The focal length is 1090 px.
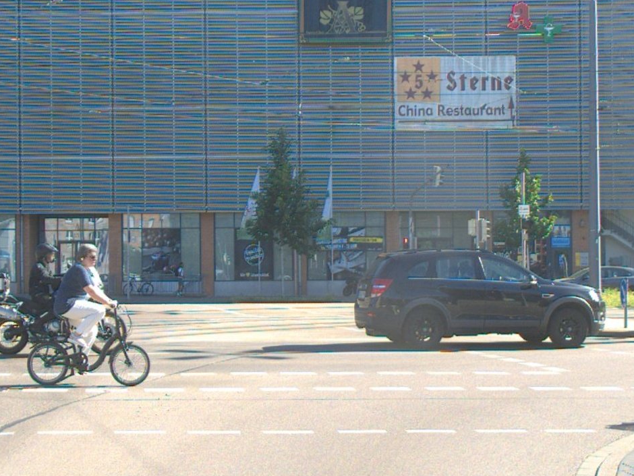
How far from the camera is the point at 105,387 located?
13146 mm

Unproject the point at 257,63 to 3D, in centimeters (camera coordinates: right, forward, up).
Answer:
(-346, 6271, 957)

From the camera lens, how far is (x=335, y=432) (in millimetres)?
10044

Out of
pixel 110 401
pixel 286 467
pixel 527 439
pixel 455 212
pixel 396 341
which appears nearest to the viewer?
pixel 286 467

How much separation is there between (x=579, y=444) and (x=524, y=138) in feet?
180

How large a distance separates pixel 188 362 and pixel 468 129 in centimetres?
4861

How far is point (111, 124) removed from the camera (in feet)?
205

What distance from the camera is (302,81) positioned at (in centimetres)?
6286

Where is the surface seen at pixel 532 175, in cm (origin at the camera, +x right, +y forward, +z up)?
(1235, 6320, 340)

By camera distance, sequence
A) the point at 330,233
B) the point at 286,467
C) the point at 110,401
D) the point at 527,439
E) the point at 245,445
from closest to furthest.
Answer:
1. the point at 286,467
2. the point at 245,445
3. the point at 527,439
4. the point at 110,401
5. the point at 330,233

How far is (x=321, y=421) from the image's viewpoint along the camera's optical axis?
10.7m

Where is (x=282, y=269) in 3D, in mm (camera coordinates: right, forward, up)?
(-2023, 63029, -1717)

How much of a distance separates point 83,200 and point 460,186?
21707 mm

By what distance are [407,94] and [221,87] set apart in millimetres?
10674

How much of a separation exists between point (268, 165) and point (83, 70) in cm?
1189

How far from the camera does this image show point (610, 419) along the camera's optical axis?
37.0 feet

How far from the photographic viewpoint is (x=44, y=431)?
32.0 feet

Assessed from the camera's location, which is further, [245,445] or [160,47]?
[160,47]

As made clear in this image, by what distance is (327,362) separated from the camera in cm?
1644

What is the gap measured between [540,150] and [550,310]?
44518 mm

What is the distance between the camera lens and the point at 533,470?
8555 millimetres

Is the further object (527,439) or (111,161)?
(111,161)

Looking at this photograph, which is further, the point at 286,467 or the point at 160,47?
the point at 160,47
